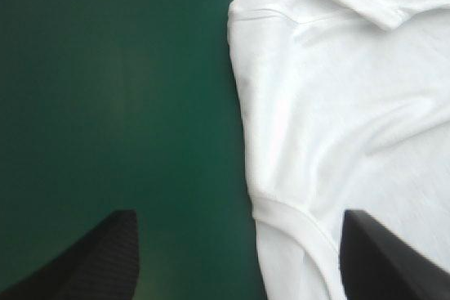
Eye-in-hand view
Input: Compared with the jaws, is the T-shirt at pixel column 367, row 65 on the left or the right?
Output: Should be right.
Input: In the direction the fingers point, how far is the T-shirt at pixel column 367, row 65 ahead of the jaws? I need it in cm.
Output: About 25.4 cm, forward only.
